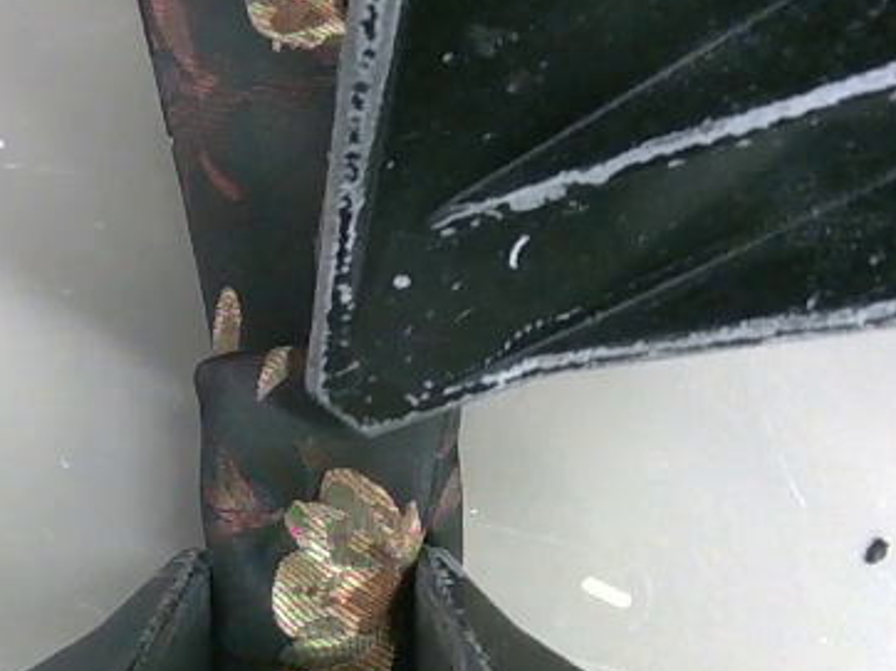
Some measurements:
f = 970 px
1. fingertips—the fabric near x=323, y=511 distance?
0.9 inches
